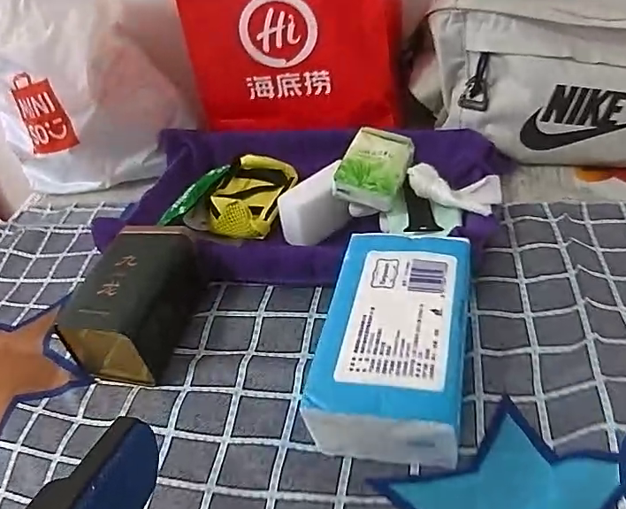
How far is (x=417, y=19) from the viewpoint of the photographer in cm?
61.8

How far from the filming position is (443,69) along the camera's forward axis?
1.806ft

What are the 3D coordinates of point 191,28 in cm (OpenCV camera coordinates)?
(-14.1, -24.9, 56.3)

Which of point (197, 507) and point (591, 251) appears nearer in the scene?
point (197, 507)

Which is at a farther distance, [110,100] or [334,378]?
[110,100]

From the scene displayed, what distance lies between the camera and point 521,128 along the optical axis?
20.85 inches

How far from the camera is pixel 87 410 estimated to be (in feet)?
1.289

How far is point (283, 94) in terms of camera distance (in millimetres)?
592

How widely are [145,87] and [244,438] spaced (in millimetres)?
421

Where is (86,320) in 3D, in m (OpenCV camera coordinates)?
(-0.171, 0.047, 0.382)

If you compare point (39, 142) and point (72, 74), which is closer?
point (72, 74)

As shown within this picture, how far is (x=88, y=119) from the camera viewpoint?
0.557 metres

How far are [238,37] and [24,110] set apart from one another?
0.888ft

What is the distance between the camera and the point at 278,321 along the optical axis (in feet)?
1.421

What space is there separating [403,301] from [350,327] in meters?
0.039

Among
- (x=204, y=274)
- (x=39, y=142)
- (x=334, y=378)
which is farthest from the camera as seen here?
(x=39, y=142)

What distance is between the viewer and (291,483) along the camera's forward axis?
319 mm

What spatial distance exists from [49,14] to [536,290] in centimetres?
54.8

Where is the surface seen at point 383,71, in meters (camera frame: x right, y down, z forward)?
(0.071, -0.194, 0.552)

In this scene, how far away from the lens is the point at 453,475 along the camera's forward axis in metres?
0.304

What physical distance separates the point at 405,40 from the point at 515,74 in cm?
16.3

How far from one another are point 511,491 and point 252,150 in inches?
18.39

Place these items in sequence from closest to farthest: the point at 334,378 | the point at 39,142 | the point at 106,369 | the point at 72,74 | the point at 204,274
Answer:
the point at 334,378, the point at 106,369, the point at 204,274, the point at 72,74, the point at 39,142
